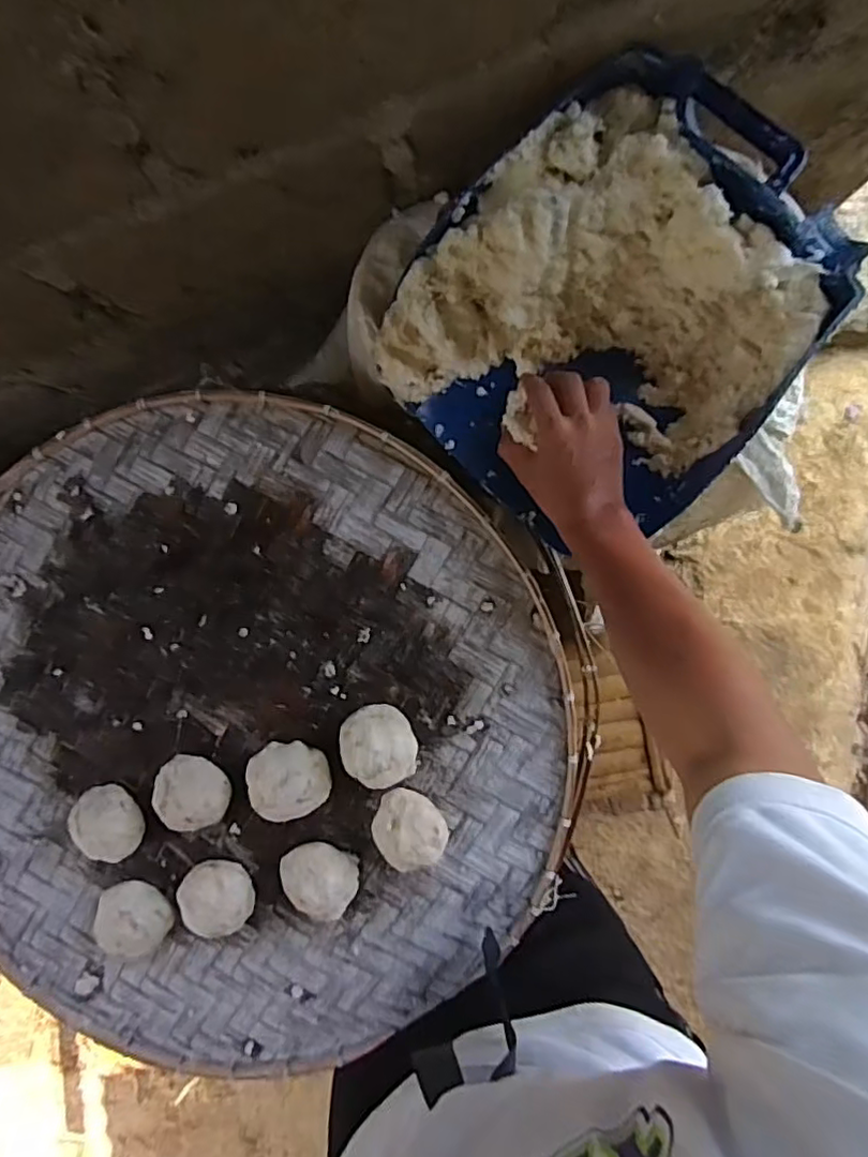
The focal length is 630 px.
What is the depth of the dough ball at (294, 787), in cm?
64.2
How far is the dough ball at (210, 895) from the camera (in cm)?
66.3
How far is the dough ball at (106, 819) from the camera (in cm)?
68.0
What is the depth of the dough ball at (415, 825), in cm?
62.9
